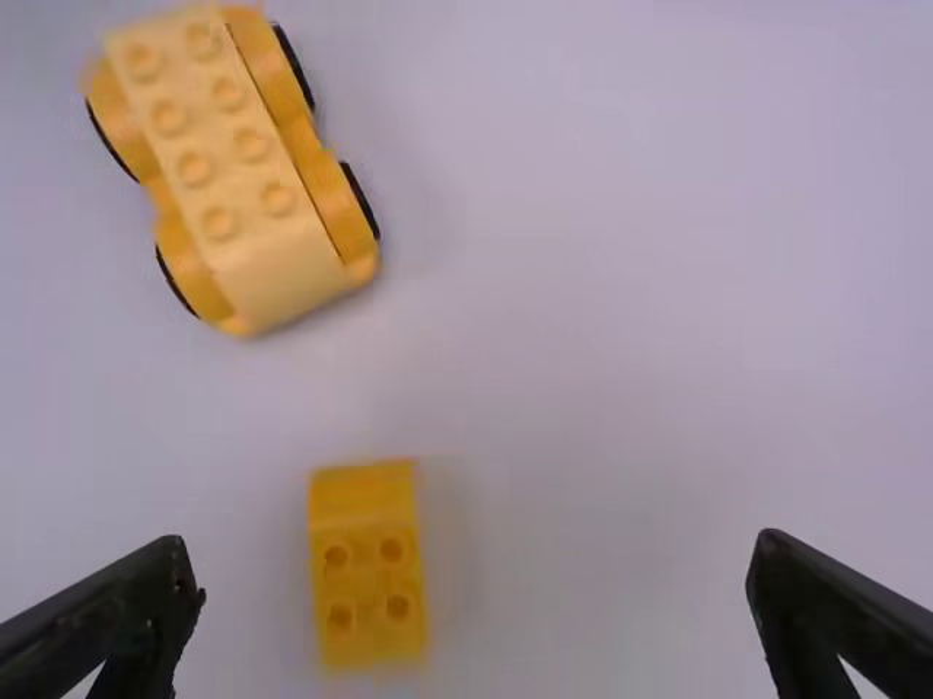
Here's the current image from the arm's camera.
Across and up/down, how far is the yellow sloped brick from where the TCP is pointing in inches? Left by 1.1 in, down by 2.0 in.
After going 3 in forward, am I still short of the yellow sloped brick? No.
